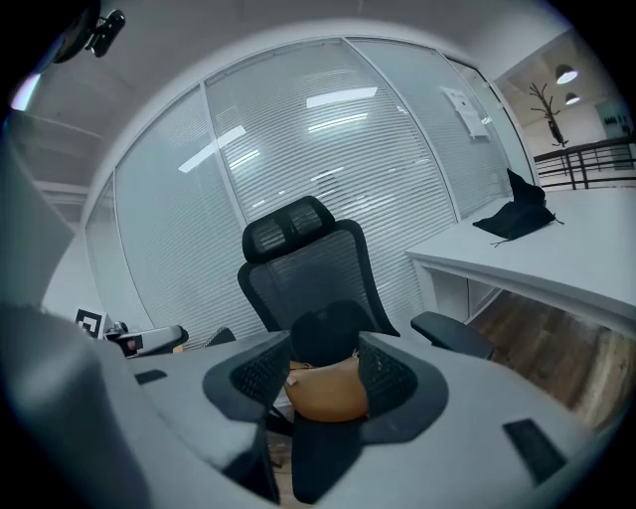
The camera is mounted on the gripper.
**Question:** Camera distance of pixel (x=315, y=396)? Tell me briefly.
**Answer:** Estimated at 33.5 cm.

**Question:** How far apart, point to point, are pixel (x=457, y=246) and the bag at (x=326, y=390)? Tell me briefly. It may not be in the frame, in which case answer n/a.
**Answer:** Looks like 67.7 cm.

